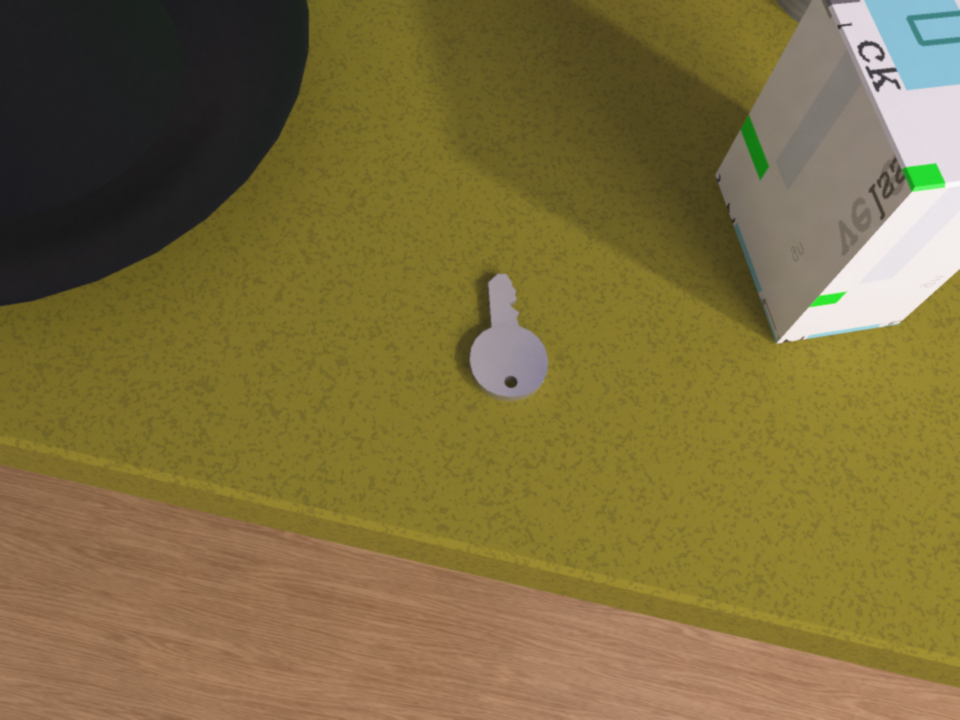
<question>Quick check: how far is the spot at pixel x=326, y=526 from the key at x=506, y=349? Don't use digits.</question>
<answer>Seven centimetres.</answer>
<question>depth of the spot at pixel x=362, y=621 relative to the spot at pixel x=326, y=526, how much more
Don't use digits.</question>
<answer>Ninety centimetres.</answer>
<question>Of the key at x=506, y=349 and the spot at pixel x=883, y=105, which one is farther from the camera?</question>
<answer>The key at x=506, y=349.</answer>
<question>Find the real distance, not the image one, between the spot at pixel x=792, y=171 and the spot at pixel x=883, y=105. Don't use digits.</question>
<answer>Four centimetres.</answer>
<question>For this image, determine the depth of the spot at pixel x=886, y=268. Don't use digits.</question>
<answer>Twenty-seven centimetres.</answer>
